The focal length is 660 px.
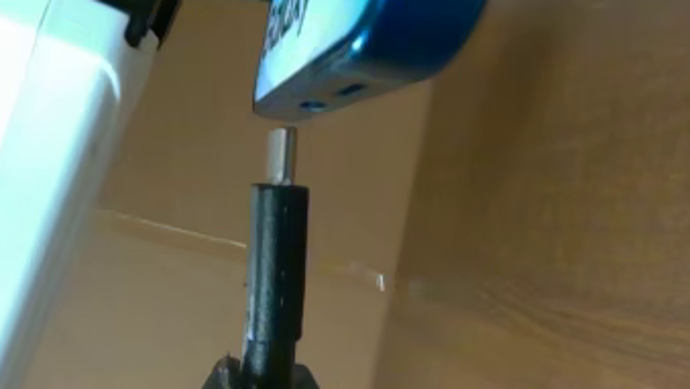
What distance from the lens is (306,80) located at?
68 mm

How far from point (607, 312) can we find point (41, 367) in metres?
0.654

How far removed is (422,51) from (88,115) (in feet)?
0.562

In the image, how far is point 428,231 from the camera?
793mm

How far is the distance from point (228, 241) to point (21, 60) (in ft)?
2.134

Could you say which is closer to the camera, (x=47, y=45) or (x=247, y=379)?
(x=247, y=379)

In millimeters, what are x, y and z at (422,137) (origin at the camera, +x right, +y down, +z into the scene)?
(100, -77, 889)

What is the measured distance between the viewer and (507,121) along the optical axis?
650 mm

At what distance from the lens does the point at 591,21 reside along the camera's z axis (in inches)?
21.31

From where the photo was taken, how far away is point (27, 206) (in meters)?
0.196

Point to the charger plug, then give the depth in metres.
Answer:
(277, 245), 0.093 metres

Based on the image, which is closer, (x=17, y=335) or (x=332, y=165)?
(x=17, y=335)

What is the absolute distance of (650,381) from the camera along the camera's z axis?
1.297ft

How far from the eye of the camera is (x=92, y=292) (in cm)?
80.3

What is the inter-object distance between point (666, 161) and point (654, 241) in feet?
0.161

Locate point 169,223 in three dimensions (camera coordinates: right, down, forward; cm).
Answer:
(-22.2, 3.6, 82.1)

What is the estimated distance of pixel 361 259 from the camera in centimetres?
87.2

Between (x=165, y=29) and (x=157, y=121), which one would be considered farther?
(x=157, y=121)
